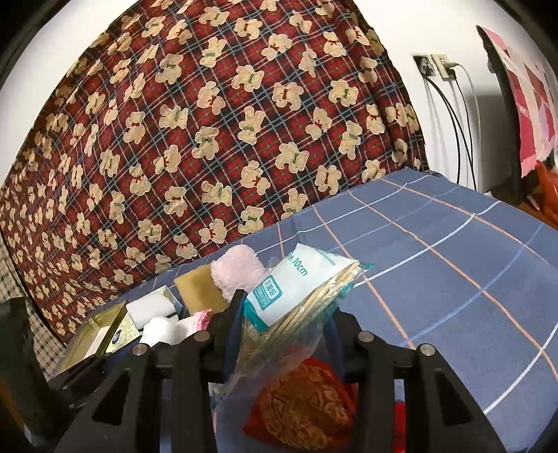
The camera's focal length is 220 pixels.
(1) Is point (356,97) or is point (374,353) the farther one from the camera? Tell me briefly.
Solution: Point (356,97) sits farther back.
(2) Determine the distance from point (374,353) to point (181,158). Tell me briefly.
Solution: Best guess: 47.3 cm.
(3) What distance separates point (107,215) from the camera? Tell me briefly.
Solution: About 41.1 cm from the camera.
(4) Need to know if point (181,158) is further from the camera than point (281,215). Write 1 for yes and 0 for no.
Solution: 0
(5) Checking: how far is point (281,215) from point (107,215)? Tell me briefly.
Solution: Around 45.1 cm, point to point.
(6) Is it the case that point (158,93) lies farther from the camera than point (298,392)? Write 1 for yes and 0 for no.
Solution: 1
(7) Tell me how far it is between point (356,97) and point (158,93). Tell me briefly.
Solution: Estimated: 43.9 cm.
